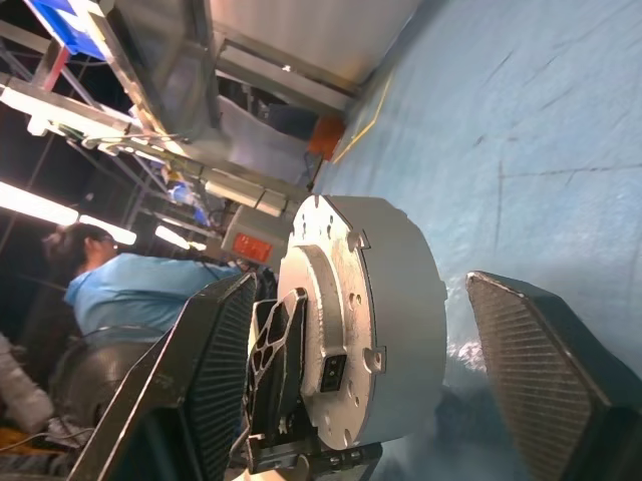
- In this image, is pixel 619,188 over 0.4 m away from the camera? Answer yes or no.
- No
- If I'm looking through this camera, how far away is pixel 257,36?
- About 1.012 m
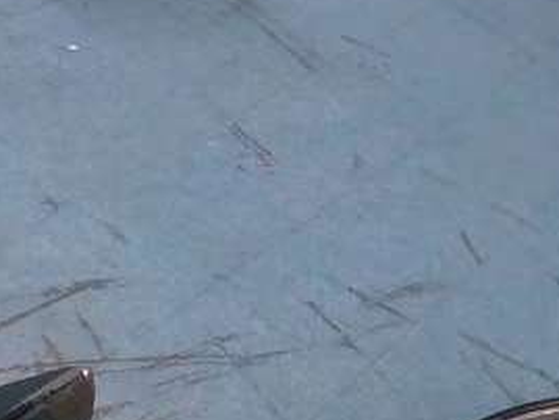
- In this image, is pixel 464,404 over 0.07 m away from the camera? Answer yes or no.
- Yes
- If I'm looking through this camera, how far away is pixel 389,227?
- About 0.197 m
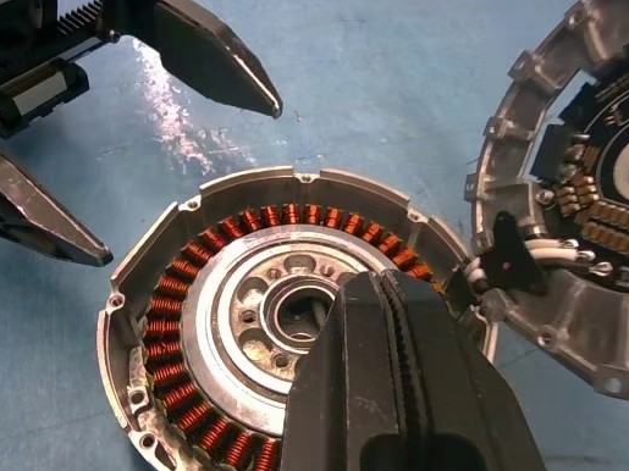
- In this image, is pixel 432,247 over 0.3 m away from the camera? Answer yes or no.
- No
- If I'm looking through this camera, how far away is pixel 330,3?
- About 0.276 m
